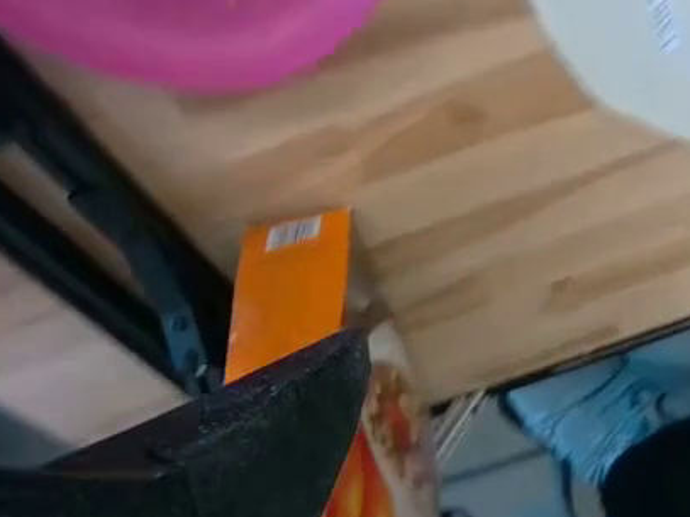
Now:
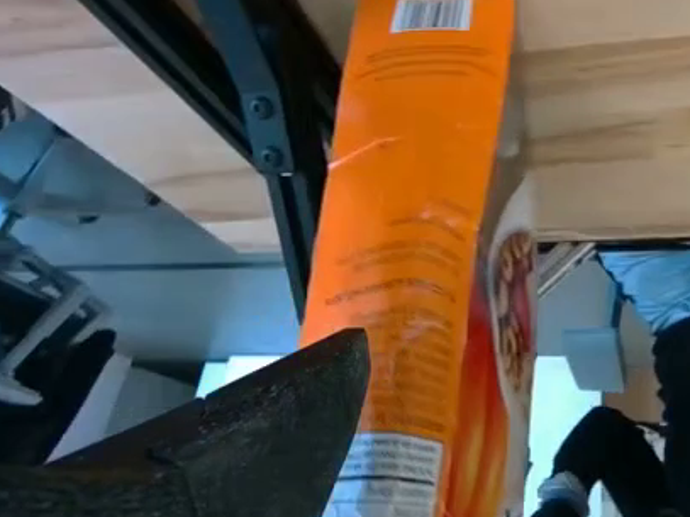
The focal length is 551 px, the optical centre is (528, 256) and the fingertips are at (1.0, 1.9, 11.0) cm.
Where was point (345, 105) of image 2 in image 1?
[237, 307]
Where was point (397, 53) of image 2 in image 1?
[271, 263]
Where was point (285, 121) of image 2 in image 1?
[198, 328]
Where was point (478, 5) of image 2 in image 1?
[325, 220]
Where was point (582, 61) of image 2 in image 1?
[411, 243]
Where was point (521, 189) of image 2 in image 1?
[380, 331]
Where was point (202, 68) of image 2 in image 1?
[125, 309]
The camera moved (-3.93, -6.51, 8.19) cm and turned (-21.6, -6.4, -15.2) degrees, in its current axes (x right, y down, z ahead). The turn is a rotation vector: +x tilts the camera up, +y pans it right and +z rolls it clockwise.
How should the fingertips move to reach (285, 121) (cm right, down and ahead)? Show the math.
Same point in image 1: (198, 328)
Lens distortion: small
Corrected for the turn = (198, 328) rotated by (21.6, 6.4, 15.2) degrees = (283, 39)
Disparity in y = 39 - 121 = -82 px
Pixels from centre = 39 - 256 = -217 px
Depth = (focal length · move down - pixels from centre · move ahead) / disparity = (551 · (-6.51) - (-217) · 8.19) / (-82) = (-3587.01 - (-1777.23)) / (-82) = -1809.78 / (-82) = 22.1 cm
Right of the camera = (x - centre x) · depth / focal length = (285 - 528) · 22.1 / 551 = -9.7 cm
Down from the camera = (y - centre y) · depth / focal length = (121 - 256) · 22.1 / 551 = -5.4 cm
Offset = (right, down, depth) - fingertips = (-9.7, -5.4, 22.1) - (1.0, 1.9, 11.0) = (-10.7, -7.3, 11.1) cm
Between the fingers? no
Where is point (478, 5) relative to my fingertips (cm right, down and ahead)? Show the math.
Same point in image 1: (325, 220)
Lens distortion: small
Corrected for the turn = (325, 220) rotated by (21.6, 6.4, 15.2) degrees = (419, -48)
Disparity in x = 419 - 478 = -59 px
Pixels from centre = 419 - 528 = -109 px
Depth = (focal length · move right - pixels from centre · move ahead) / disparity = (551 · (-3.93) - (-109) · 8.19) / (-59) = (-2165.43 - (-892.71)) / (-59) = -1272.72 / (-59) = 21.6 cm
Right of the camera = (x - centre x) · depth / focal length = (478 - 528) · 21.6 / 551 = -2.0 cm
Down from the camera = (y - centre y) · depth / focal length = (5 - 256) · 21.6 / 551 = -9.8 cm
Offset = (right, down, depth) - fingertips = (-2.0, -9.8, 21.6) - (1.0, 1.9, 11.0) = (-3.0, -11.7, 10.6) cm
Between the fingers? no
